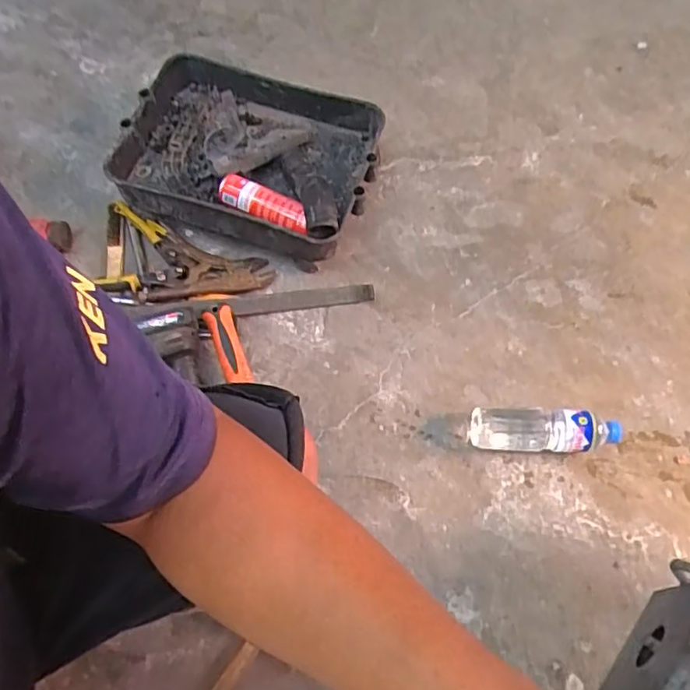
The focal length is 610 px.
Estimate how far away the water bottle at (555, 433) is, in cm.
90.7
